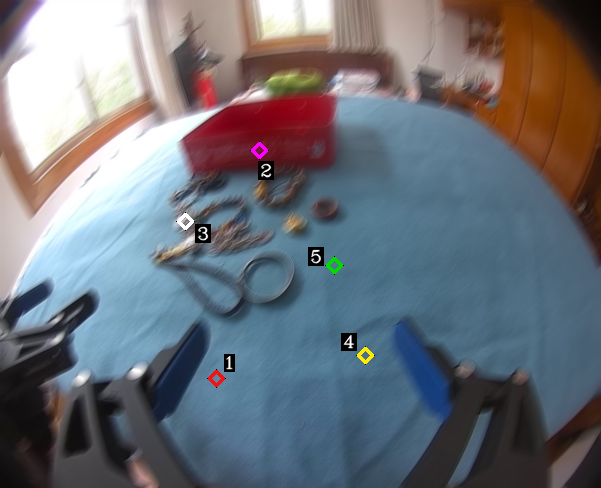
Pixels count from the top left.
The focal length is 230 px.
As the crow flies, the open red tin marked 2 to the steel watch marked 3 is 14.7 centimetres.
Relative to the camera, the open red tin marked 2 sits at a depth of 30.7 centimetres.
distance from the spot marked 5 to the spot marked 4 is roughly 8.6 centimetres
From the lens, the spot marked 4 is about 15.5 centimetres away.
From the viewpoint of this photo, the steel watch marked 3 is 26.1 centimetres away.
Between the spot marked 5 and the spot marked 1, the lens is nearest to the spot marked 1.
